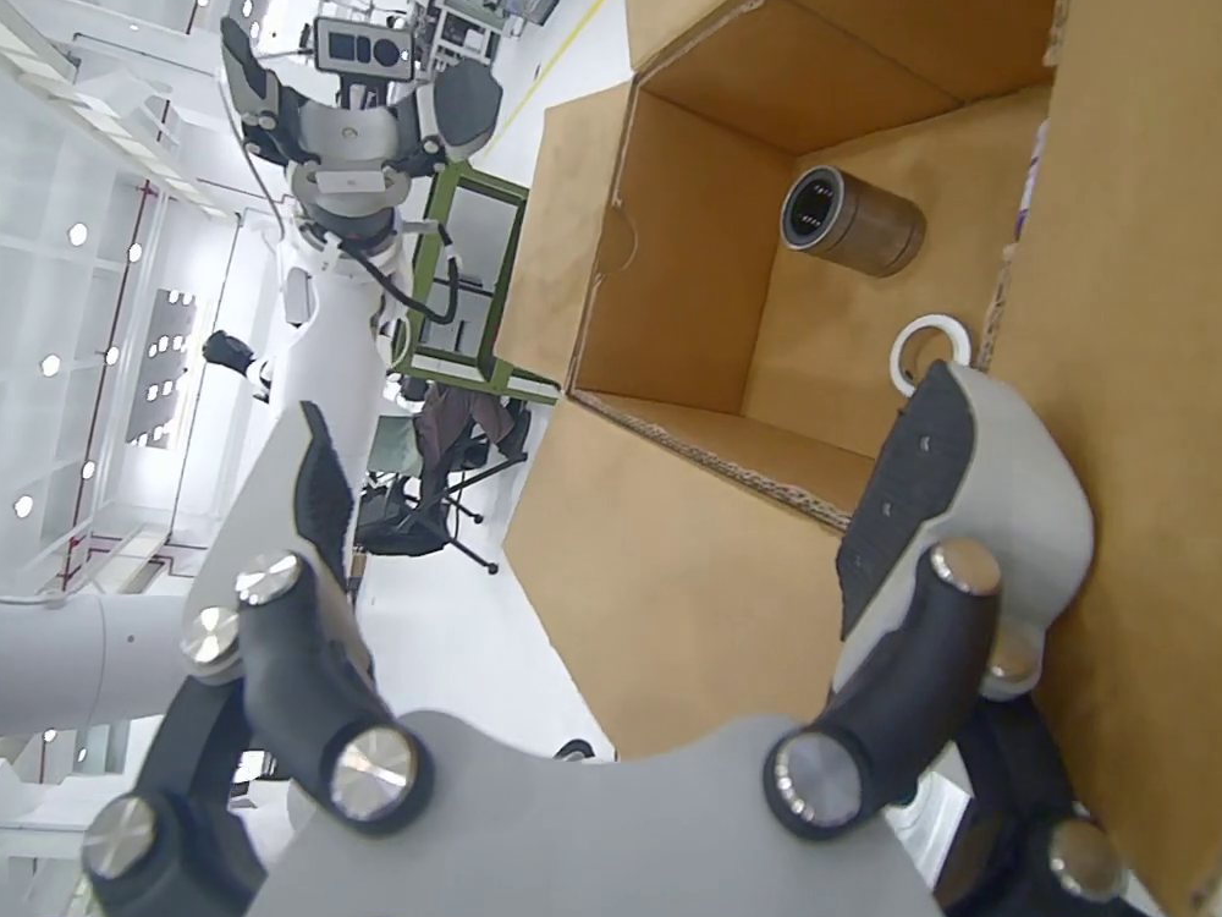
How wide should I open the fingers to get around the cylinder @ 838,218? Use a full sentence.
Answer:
The span of the cylinder @ 838,218 from edge to edge is 4.9cm.
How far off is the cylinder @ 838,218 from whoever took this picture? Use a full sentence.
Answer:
The cylinder @ 838,218 lies at roughly 33.0cm from the camera.
